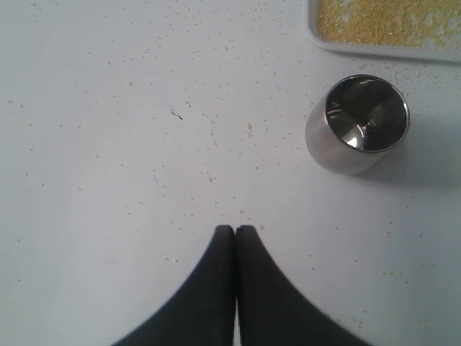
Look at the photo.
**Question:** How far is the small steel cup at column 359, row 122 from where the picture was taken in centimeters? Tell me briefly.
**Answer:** Its depth is about 33.6cm.

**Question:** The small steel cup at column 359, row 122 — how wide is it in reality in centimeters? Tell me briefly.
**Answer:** I'd estimate 8.6cm.

